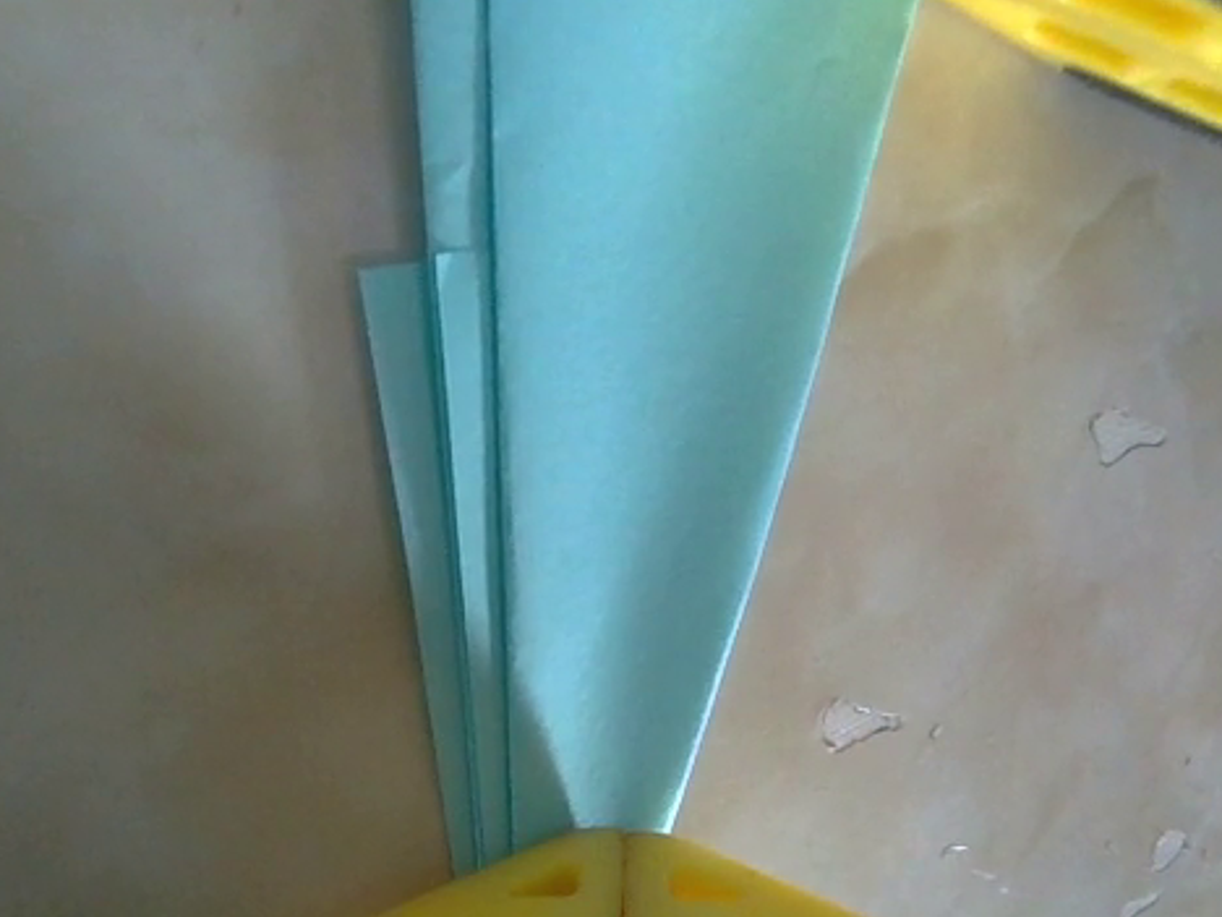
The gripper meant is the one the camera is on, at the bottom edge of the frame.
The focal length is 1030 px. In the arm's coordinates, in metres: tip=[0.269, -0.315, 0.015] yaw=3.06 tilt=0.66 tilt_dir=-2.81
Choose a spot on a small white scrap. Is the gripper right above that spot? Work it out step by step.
Small white scrap: pixel (849, 724)
Where the gripper would land: (609, 877)
Gap right in the image ≈ 0.030 m
Gap up in the image ≈ 0.009 m
Image right, in the arm's axes = (cos(yaw), sin(yaw)) = (cos(3.06), sin(3.06)) = (-0.997, 0.082)
Image up, in the arm's axes = (-sin(yaw), cos(yaw)) = (-0.082, -0.997)
Move = gap right * image right + gap up * image up = 0.030 * (-0.997, 0.082) + 0.009 * (-0.082, -0.997) = (-0.031, -0.007) m
Target = tip + move = (0.269, -0.315) + (-0.031, -0.007) = (0.238, -0.322) m
Distance to move = sqrt((-0.031)^2 + (-0.007)^2) = 0.032 m
Lined up (within 0.02 m)? 0.032 >= 0.02, so no
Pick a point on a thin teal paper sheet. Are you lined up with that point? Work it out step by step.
Thin teal paper sheet: pixel (659, 58)
Where the gripper would land: (609, 877)
Gap right in the image ≈ 0.006 m
Gap up in the image ≈ 0.073 m
Image right, in the arm's axes = (cos(yaw), sin(yaw)) = (cos(3.06), sin(3.06)) = (-0.997, 0.082)
Image up, in the arm's axes = (-sin(yaw), cos(yaw)) = (-0.082, -0.997)
Move = gap right * image right + gap up * image up = 0.006 * (-0.997, 0.082) + 0.073 * (-0.082, -0.997) = (-0.012, -0.072) m
Target = tip + move = (0.269, -0.315) + (-0.012, -0.072) = (0.257, -0.387) m
Distance to move = sqrt((-0.012)^2 + (-0.072)^2) = 0.073 m
Lined up (within 0.02 m)? 0.073 >= 0.02, so no
